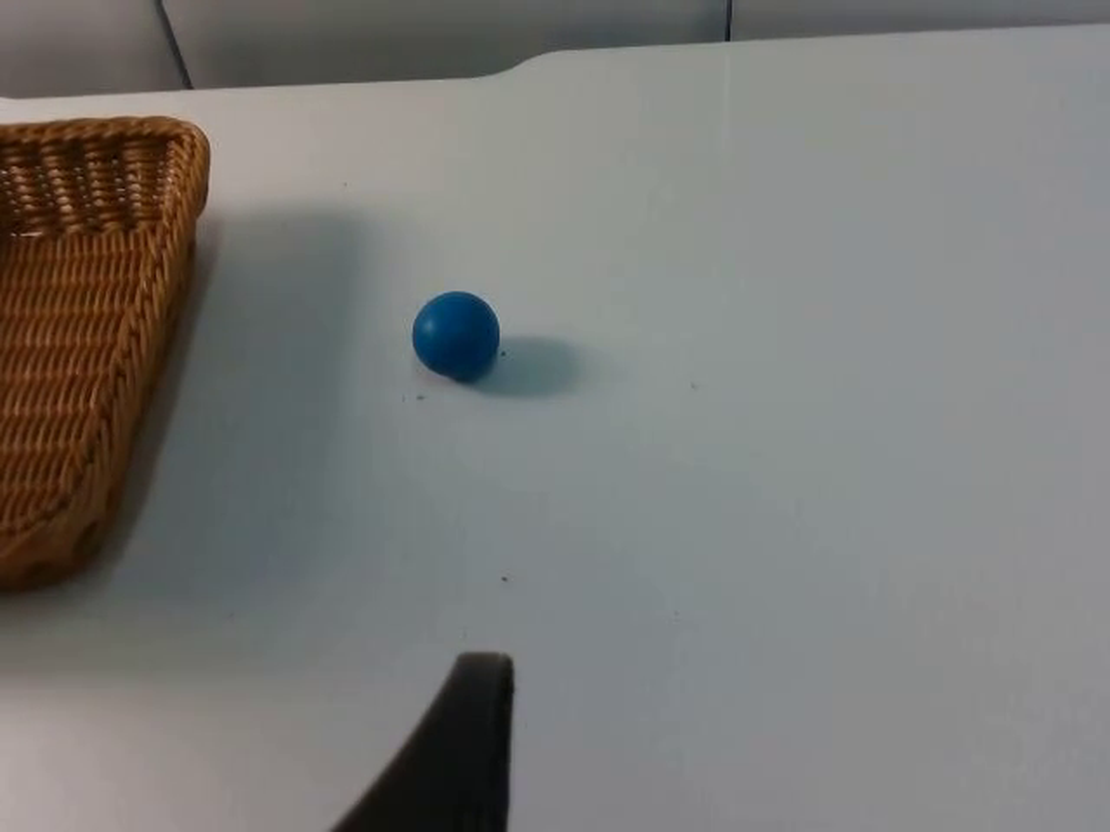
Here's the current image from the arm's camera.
Check whether the width of the ball at x=455, y=333 is under 2.3cm. Answer yes or no.
Answer: no
How far from the camera would you say the basket at x=77, y=330 is?
Answer: The camera is 56.9cm from the basket at x=77, y=330.
What's the z-distance of the ball at x=455, y=333 from the camera?
Answer: About 50.6cm.
